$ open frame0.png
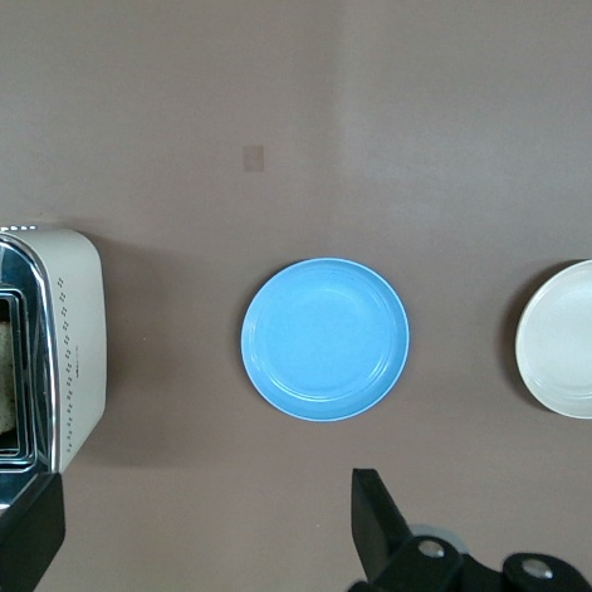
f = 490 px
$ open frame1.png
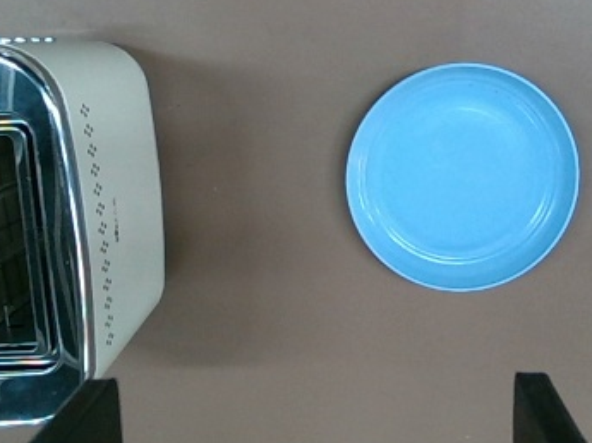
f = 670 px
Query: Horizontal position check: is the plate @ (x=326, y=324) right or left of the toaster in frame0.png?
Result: right
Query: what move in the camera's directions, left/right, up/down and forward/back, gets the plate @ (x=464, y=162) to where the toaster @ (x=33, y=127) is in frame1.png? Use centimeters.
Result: 29 to the left; 3 up; 18 back
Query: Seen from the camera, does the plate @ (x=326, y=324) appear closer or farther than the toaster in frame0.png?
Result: farther
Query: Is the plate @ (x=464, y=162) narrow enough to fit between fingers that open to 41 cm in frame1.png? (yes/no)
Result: Yes
